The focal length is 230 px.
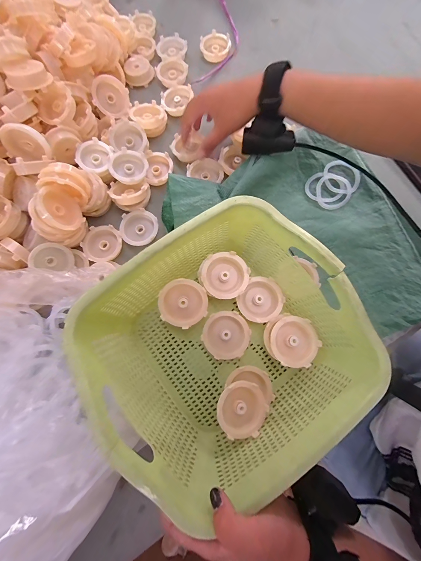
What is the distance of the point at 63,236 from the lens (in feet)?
1.024

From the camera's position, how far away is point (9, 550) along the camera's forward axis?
17.3 centimetres

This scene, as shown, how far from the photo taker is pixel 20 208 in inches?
13.05

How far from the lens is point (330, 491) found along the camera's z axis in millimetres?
227

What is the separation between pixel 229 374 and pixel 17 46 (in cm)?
50.9

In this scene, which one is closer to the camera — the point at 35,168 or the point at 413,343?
the point at 35,168

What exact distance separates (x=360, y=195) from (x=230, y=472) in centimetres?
41.9

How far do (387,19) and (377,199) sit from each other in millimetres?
387

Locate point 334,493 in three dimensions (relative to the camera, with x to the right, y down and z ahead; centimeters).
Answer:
(12.5, 21.3, 22.8)

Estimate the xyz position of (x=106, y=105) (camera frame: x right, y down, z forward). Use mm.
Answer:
(-180, -302, 393)

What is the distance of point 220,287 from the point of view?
11.44 inches

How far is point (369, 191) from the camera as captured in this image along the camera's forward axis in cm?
36.0

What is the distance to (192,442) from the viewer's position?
0.885 ft

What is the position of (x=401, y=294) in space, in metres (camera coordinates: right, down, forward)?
(0.266, 0.020, 0.318)

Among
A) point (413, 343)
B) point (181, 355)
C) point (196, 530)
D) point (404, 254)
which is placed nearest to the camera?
point (196, 530)

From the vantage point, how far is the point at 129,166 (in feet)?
1.175

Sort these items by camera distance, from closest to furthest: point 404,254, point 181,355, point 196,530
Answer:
1. point 196,530
2. point 181,355
3. point 404,254

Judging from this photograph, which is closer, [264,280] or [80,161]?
[264,280]

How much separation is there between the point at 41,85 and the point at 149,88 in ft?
0.620

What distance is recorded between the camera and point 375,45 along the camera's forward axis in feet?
1.415

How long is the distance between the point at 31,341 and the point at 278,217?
32.6 cm

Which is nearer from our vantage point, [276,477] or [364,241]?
[276,477]

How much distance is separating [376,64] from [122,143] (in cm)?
49.7
